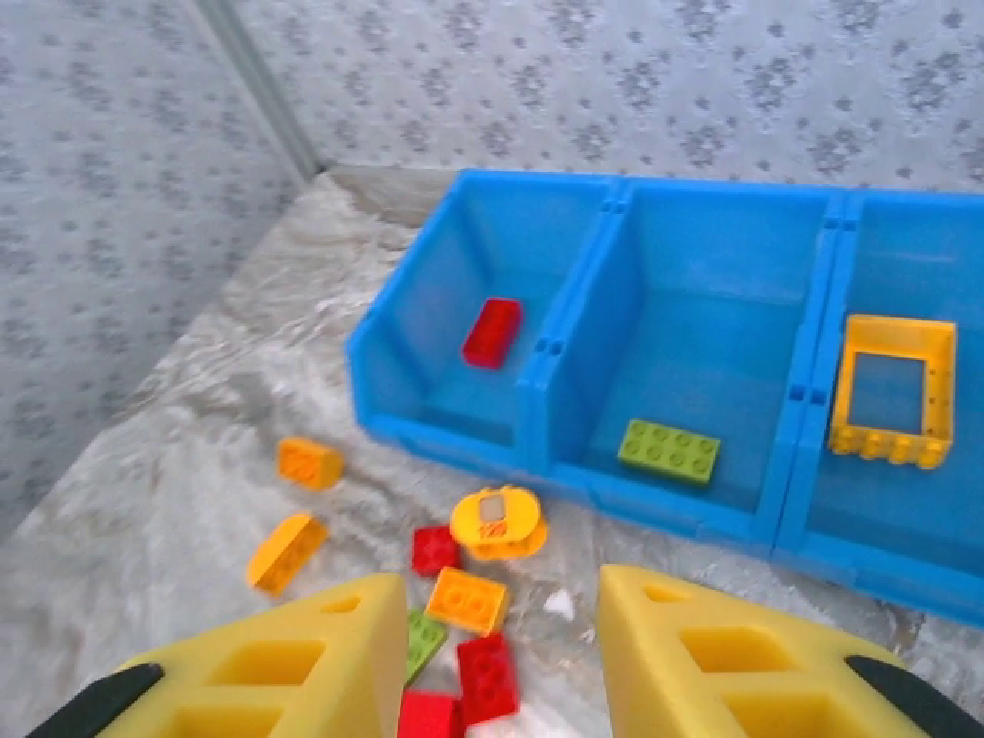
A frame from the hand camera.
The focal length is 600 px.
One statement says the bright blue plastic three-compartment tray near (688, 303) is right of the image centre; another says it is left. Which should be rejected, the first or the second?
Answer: The second.
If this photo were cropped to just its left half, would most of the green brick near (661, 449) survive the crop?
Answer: No.
